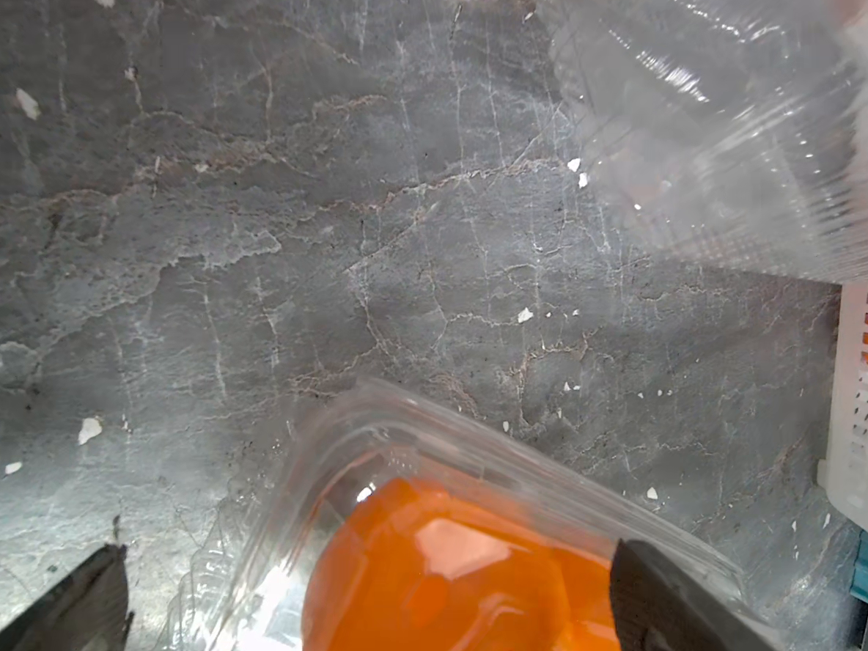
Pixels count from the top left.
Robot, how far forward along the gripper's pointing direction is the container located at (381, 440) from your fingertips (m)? The forward offset of the container located at (381, 440) from the gripper's fingertips along the gripper's pointing direction is 0.058 meters.
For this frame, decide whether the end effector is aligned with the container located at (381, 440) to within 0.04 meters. Yes.
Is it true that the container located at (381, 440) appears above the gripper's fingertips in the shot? Yes.
